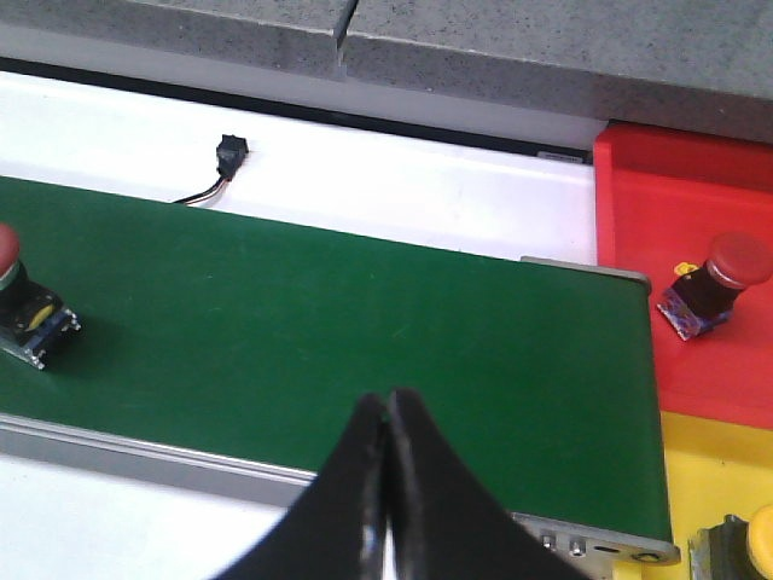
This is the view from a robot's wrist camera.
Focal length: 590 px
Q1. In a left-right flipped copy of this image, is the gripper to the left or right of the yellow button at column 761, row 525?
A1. Right

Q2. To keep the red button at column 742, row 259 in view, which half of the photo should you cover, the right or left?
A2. Left

